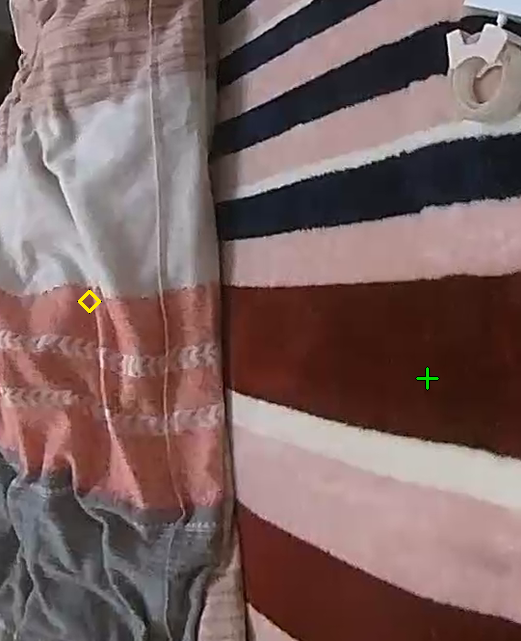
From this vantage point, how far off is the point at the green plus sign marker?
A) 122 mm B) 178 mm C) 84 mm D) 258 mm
D
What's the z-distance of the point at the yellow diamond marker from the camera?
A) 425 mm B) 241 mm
A
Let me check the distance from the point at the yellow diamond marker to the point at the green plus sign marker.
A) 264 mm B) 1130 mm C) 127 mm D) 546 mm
A
